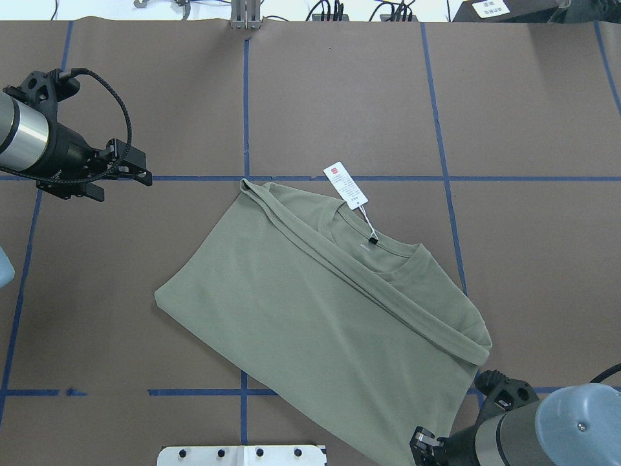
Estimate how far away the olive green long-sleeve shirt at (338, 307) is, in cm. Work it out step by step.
Physical size ≈ 54.4 cm
Edge pixels: (209, 217), (468, 397)
Apparent size = √((468 - 209)² + (397 - 217)²) = 315 px
Focal length ≈ 450 px
Depth = focal length × physical size / apparent size = 450 × 54.4 / 315 = 77.7 cm
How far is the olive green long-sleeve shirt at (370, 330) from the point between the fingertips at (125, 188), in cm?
47.6
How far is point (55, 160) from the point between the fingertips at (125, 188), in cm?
16.0
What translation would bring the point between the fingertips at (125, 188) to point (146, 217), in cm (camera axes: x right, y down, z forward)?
-1.1, 3.8, 17.9
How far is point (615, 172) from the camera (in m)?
0.91
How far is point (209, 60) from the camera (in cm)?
100.4
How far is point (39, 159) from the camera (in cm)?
51.9
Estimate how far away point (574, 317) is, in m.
0.81
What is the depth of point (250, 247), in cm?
83.3
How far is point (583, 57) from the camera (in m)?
1.01
